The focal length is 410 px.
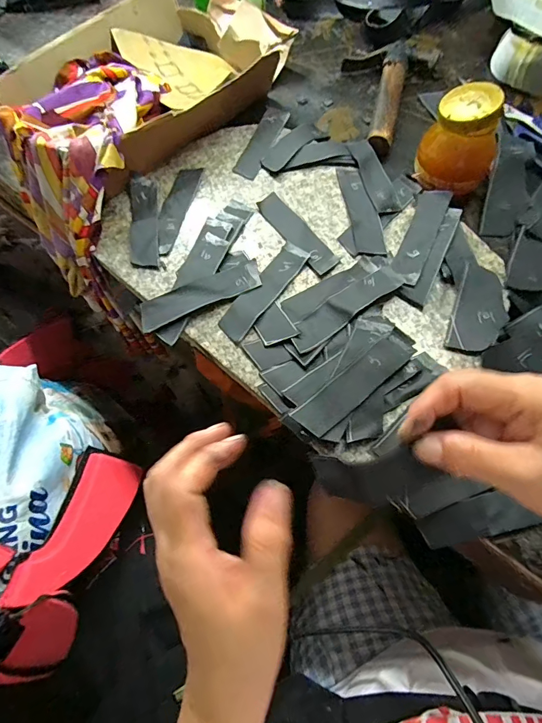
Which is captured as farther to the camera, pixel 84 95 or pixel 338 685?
pixel 84 95

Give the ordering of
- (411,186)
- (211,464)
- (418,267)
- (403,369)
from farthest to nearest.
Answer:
(411,186) > (418,267) > (403,369) > (211,464)

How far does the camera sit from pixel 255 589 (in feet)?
0.652

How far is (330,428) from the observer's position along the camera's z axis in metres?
0.325

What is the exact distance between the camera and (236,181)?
458mm

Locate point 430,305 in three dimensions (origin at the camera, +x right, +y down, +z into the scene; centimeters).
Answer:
(14.6, -5.2, 37.7)

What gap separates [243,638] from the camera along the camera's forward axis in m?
0.196

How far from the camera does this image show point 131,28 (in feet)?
1.709

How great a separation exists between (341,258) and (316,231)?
0.141ft

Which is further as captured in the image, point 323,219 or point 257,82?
point 257,82

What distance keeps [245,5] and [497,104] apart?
0.359 metres

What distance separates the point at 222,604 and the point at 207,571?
0.016 meters

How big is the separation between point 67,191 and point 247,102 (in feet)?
0.823

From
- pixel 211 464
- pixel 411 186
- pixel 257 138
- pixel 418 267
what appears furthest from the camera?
pixel 257 138

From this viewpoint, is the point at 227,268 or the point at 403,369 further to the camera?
the point at 227,268

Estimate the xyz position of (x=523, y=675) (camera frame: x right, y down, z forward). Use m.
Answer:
(0.204, 0.254, 0.334)

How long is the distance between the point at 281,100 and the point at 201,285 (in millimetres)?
327

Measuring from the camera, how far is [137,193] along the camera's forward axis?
1.472 ft

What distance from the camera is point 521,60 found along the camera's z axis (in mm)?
503

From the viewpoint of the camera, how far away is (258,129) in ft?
1.610

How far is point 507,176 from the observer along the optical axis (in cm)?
43.3

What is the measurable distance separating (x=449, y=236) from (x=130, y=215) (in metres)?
0.330

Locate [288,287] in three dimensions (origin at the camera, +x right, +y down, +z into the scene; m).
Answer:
(0.017, -0.071, 0.393)
